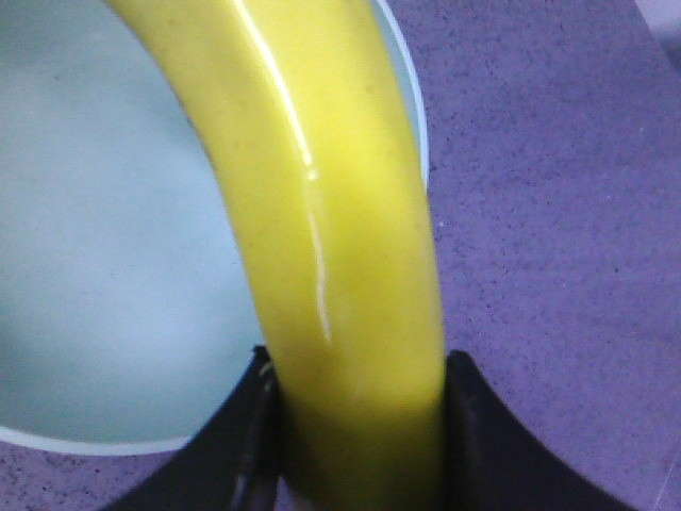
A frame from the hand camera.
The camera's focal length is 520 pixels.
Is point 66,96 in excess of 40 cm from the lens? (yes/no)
no
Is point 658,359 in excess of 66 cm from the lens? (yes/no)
no
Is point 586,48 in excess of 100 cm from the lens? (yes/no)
no
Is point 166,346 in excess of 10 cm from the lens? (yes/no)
yes
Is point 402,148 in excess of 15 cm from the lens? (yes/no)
no
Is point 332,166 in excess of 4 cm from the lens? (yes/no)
yes
